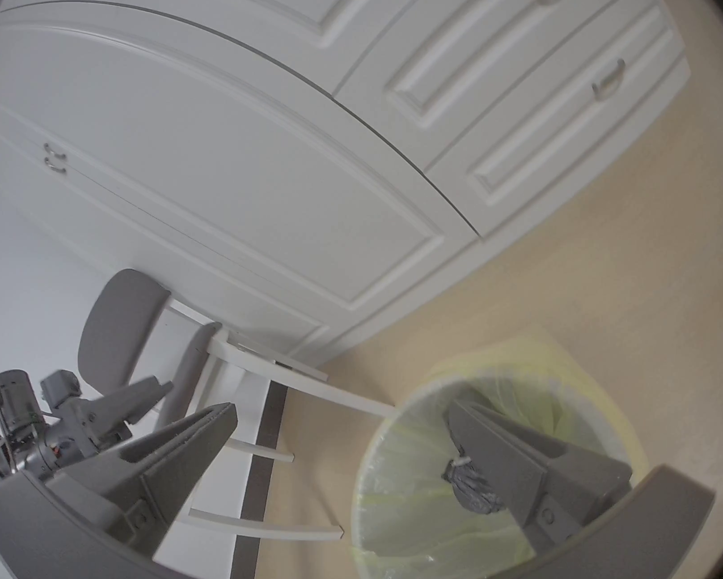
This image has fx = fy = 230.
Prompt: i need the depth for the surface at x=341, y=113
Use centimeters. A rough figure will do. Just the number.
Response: 29

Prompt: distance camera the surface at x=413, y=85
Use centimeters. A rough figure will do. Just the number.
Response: 26

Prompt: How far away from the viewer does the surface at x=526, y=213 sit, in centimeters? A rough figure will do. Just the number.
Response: 40

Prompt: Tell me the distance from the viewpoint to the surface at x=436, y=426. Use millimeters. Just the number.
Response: 208

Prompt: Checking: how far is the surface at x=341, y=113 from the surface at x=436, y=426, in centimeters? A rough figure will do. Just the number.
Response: 41

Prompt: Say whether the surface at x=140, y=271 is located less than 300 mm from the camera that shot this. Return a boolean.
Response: false

